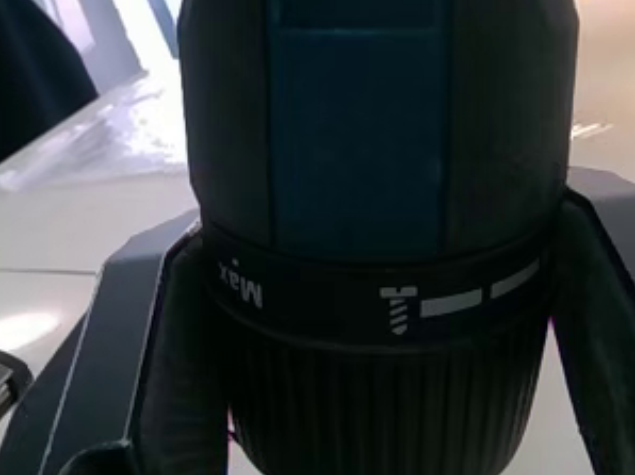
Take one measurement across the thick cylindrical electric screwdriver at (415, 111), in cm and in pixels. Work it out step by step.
Actual span: about 3.4 cm
Edges: (186, 111), (570, 111)
Apparent span = 570 - 186 = 384 px
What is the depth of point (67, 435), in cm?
6.2
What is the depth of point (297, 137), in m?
0.070
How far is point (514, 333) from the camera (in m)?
0.080
